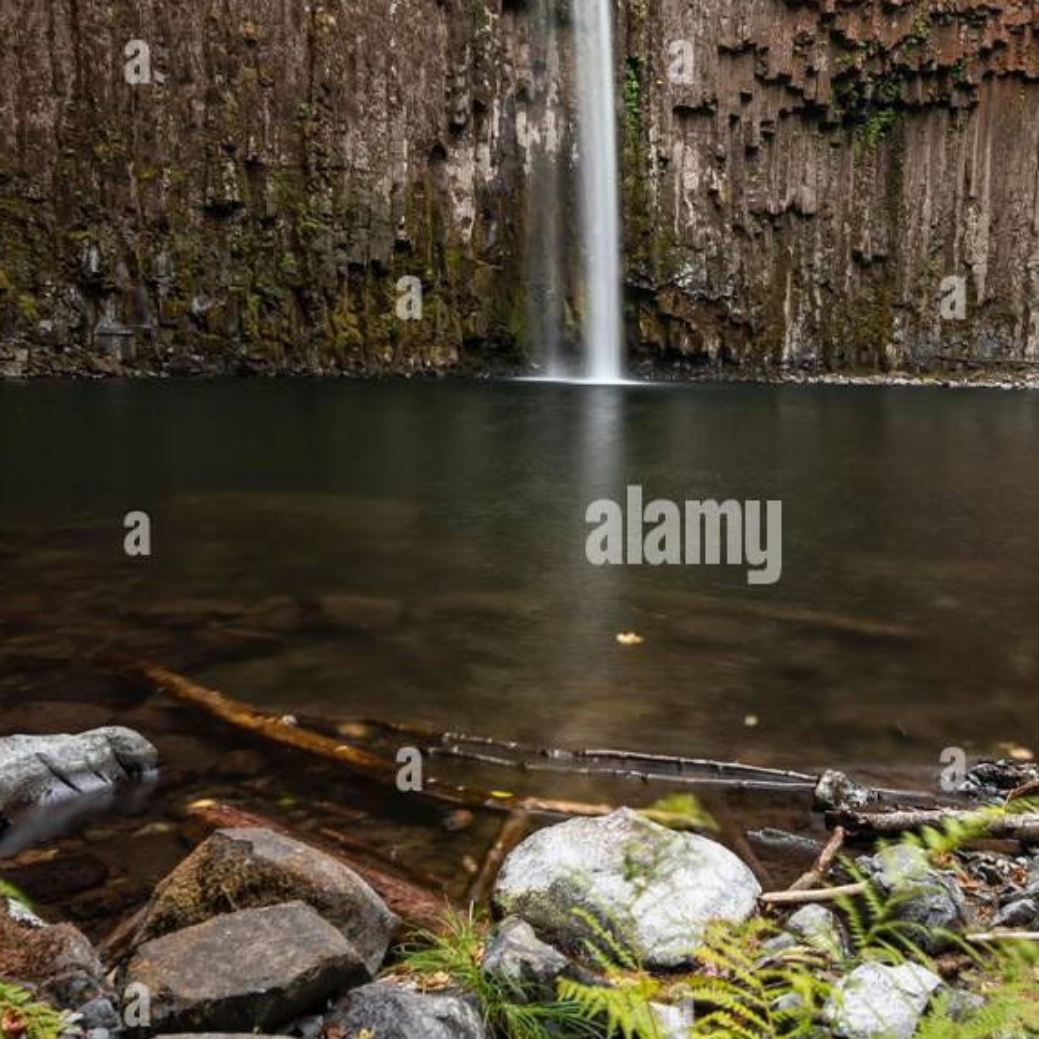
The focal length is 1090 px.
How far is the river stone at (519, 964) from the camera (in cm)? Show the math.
Opposite edges: (488, 937), (556, 993)
True span ≈ 23.5 cm
Span in pixels = √((556 − 488)² + (993 − 937)²) = 88 px
Distance from the camera = focal length × true span ÷ span in pixels = 1090 × 23.5 ÷ 88 = 291.1 cm
